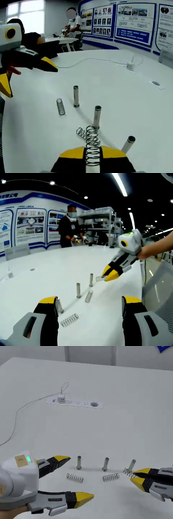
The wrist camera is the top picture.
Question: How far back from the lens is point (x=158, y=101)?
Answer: 305 mm

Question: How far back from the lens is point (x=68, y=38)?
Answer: 2388 mm

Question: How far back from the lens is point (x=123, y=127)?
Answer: 217 mm

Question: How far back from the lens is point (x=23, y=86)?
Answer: 365 mm

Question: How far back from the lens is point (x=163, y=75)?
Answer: 545 mm

